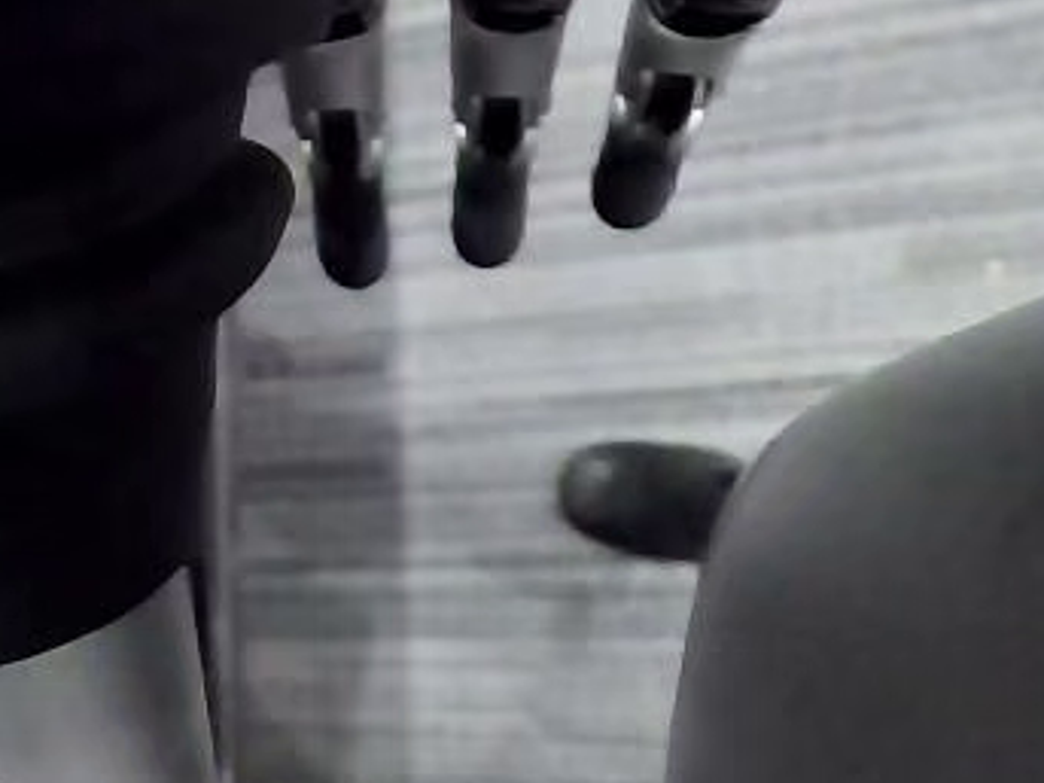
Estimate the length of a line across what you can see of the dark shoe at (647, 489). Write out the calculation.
Physical size ≈ 7.0 cm
Edge pixels: (638, 556), (655, 441)
Apparent size = √((655 − 638)² + (556 − 441)²) = 116 px
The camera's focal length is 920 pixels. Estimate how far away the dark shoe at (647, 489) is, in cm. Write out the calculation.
Depth = focal length × physical size ÷ apparent size = 920 × 7.0 ÷ 116 = 55.5 cm
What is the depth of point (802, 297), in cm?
54.1
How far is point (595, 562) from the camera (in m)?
0.566
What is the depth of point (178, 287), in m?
0.060
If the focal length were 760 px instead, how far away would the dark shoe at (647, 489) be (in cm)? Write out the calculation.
Depth = focal length × physical size ÷ apparent size = 760 × 7.0 ÷ 116 = 45.9 cm
